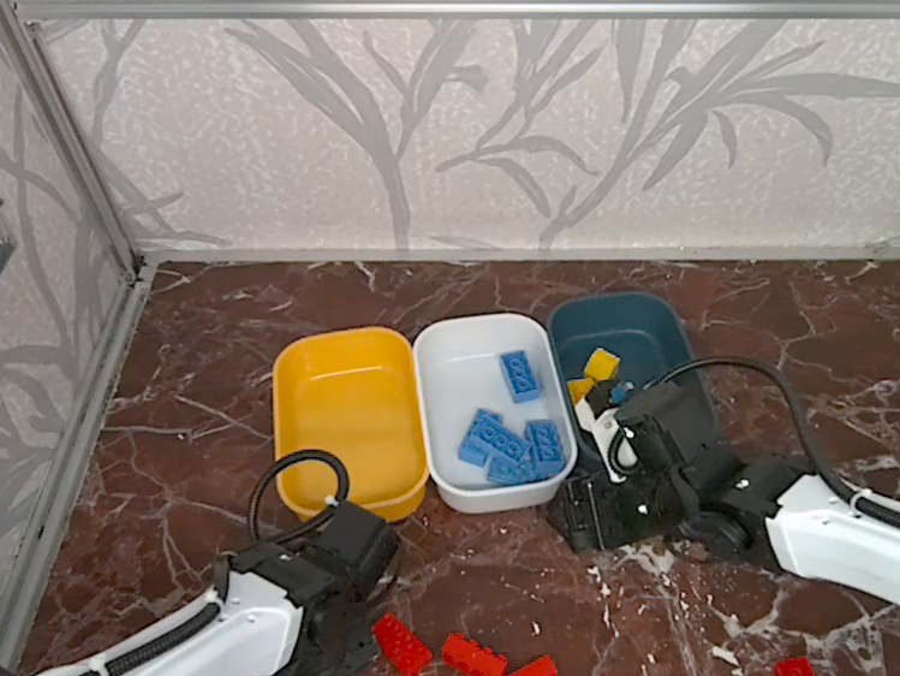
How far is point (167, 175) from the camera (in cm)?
116.3
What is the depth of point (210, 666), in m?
0.534
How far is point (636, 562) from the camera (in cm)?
94.5
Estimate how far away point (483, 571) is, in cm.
94.3
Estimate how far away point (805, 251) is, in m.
1.267
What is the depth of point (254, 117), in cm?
110.2
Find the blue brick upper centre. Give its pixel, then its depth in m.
(501, 470), 1.004 m
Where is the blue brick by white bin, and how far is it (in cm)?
(544, 438), 100.9 cm
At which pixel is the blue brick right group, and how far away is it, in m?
(519, 372), 1.074 m
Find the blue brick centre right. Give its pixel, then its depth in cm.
(488, 436), 99.2 cm
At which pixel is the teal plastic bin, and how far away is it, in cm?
(649, 333), 112.5 cm
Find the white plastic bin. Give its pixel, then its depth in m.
(460, 372), 1.094 m
